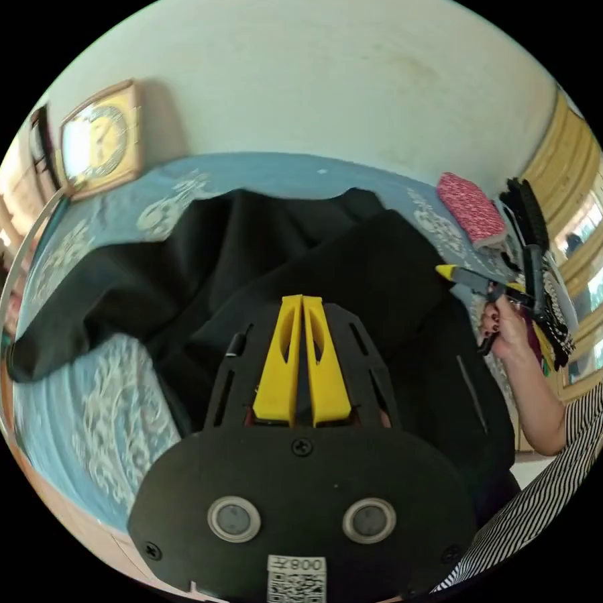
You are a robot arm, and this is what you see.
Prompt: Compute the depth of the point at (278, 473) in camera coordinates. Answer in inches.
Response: 1.5 in

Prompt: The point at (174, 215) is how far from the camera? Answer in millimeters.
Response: 364 mm

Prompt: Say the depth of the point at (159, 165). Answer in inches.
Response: 17.6 in

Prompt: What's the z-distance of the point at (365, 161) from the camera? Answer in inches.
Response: 26.6 in

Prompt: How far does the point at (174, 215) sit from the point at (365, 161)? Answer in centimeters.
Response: 78.5 cm

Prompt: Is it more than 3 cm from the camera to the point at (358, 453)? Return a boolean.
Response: true

